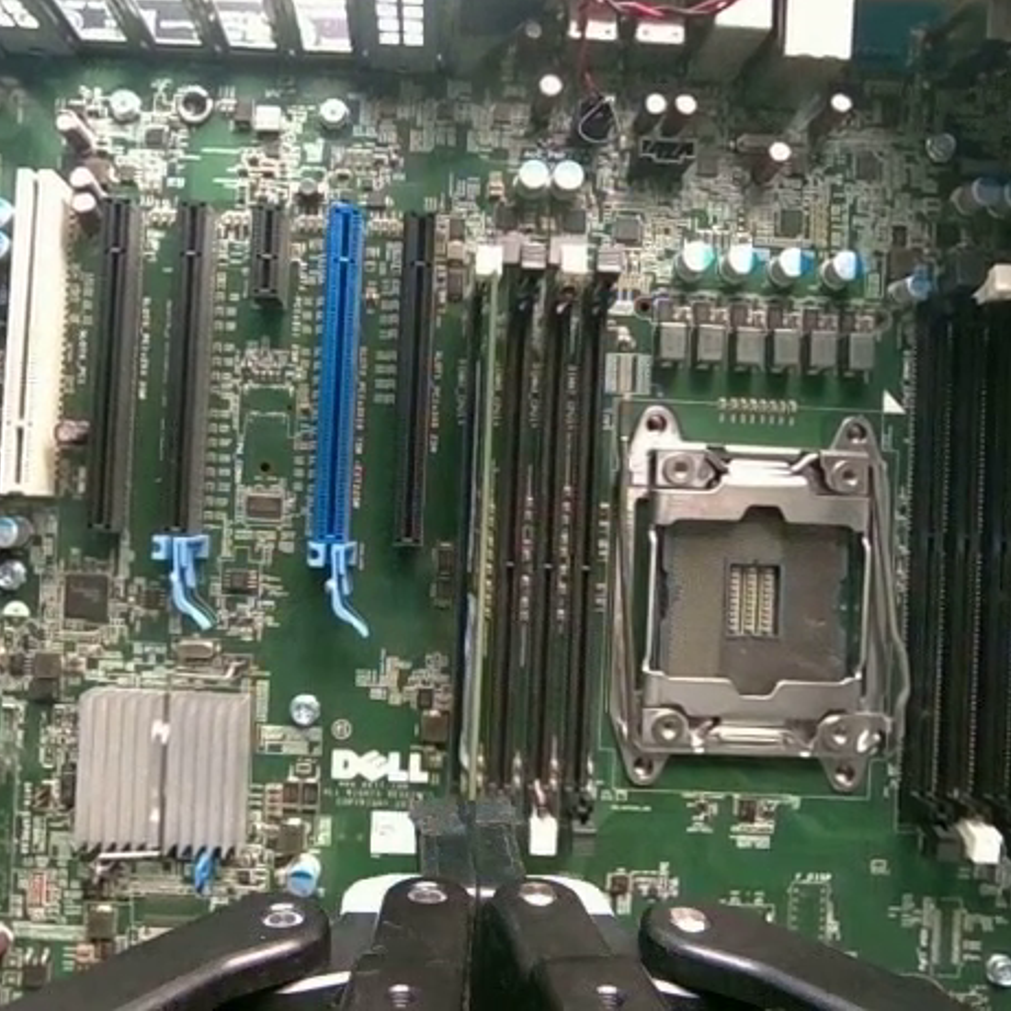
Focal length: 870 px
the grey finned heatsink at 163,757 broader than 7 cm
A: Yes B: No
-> B
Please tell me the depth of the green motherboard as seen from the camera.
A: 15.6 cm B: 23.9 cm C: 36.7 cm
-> B
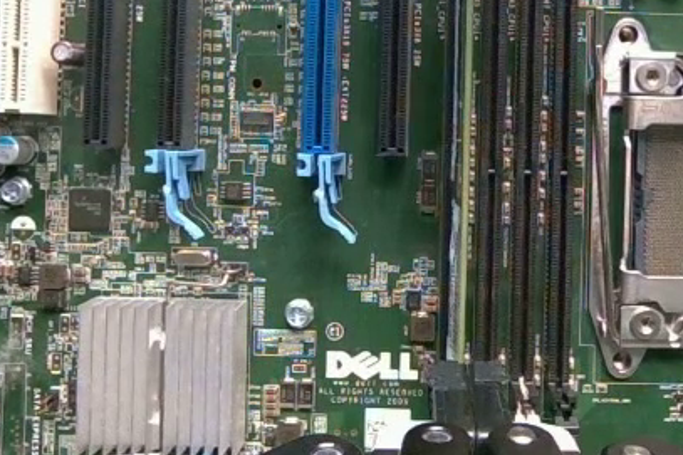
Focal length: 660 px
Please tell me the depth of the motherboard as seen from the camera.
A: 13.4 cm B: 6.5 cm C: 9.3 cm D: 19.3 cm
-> D
